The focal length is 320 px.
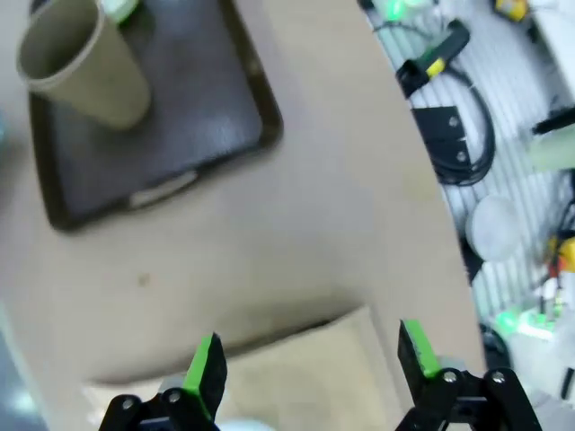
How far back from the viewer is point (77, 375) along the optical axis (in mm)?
322

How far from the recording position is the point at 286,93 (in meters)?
0.34

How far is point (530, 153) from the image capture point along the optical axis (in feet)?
1.80

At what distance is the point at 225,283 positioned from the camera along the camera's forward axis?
1.116 ft

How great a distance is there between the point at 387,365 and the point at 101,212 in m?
0.38

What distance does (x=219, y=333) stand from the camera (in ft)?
1.11

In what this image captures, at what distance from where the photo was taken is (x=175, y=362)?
33.5 centimetres

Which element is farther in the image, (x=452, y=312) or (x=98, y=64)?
(x=452, y=312)

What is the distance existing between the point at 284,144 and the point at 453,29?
45.1 centimetres

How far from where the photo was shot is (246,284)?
34.3cm

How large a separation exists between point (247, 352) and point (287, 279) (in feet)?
0.30

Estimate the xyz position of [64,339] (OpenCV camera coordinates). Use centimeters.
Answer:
(-28.6, 13.4, 32.0)

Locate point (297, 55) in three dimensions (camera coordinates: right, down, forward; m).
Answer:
(0.005, -0.209, 0.343)

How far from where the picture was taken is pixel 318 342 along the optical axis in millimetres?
343

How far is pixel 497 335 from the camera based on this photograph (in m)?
0.50

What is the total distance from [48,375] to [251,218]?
1.153ft

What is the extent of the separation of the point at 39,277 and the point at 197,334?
0.719 feet

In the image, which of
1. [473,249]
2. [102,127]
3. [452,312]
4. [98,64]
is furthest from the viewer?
[473,249]

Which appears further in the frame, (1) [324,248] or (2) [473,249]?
(2) [473,249]

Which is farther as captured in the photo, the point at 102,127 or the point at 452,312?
the point at 452,312

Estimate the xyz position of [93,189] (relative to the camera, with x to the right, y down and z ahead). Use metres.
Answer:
(-0.227, -0.049, 0.320)

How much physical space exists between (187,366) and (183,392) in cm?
27.2

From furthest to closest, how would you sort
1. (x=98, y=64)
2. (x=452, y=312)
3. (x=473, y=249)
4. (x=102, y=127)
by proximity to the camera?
(x=473, y=249) > (x=452, y=312) > (x=102, y=127) > (x=98, y=64)
